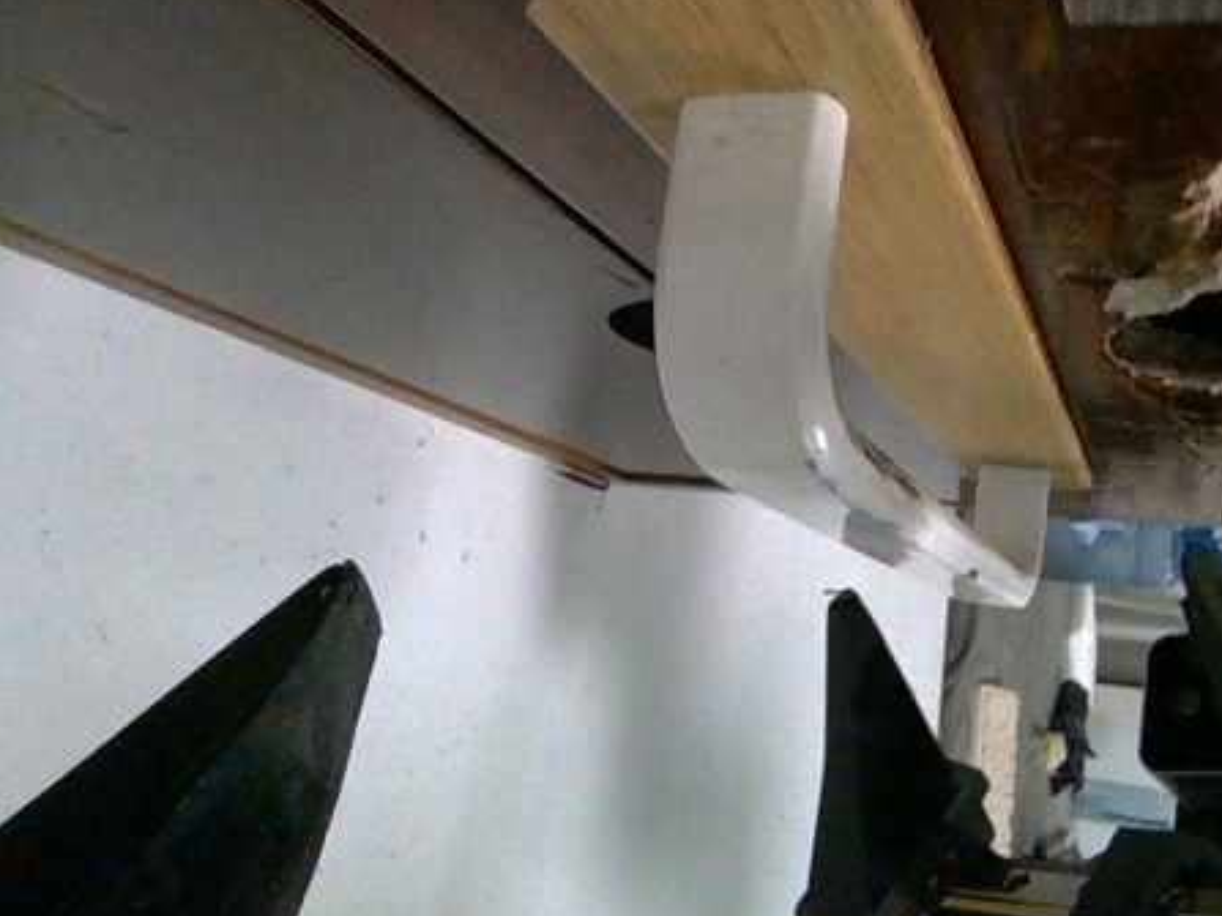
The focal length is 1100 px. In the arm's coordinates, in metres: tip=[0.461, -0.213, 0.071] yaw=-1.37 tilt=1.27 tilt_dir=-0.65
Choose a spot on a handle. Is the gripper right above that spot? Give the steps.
Handle: pixel (753, 337)
Spot straight below the gripper: left of the picture
Offset right in the picture ≈ -0.020 m, after correcting for the viewing angle (in raw pixels, the point is right of the landing spot)
Offset up in the picture ≈ 0.019 m
Picture right, in the arm's axes = (cos(yaw), sin(yaw)) = (cos(-1.37), sin(-1.37)) = (0.199, -0.980)
Picture up, in the arm's axes = (-sin(yaw), cos(yaw)) = (0.980, 0.199)
Move = offset right * picture right + offset up * picture up = -0.020 * (0.199, -0.980) + 0.019 * (0.980, 0.199) = (0.015, 0.023) m
New position = tip + move = (0.461, -0.213) + (0.015, 0.023) = (0.476, -0.190) m
Distance to move = sqrt(0.015^2 + 0.023^2) = 0.027 m
Lined up (within 0.02 m)? 0.027 >= 0.02, so no
